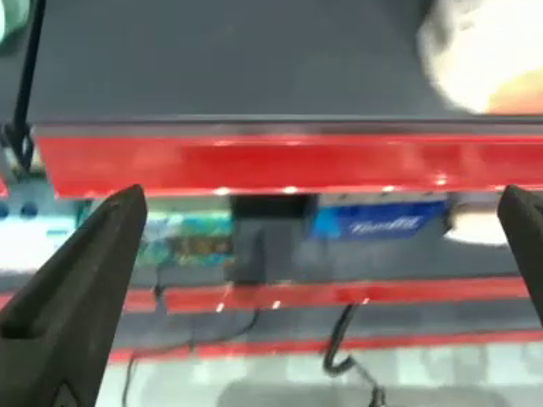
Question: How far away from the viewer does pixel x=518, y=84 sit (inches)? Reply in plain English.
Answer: About 9.5 inches from the camera.

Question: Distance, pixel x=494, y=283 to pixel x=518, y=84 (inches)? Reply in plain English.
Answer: They're about 19.7 inches apart.

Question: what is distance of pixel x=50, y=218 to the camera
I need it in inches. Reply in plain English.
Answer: Depth: 21.4 inches.

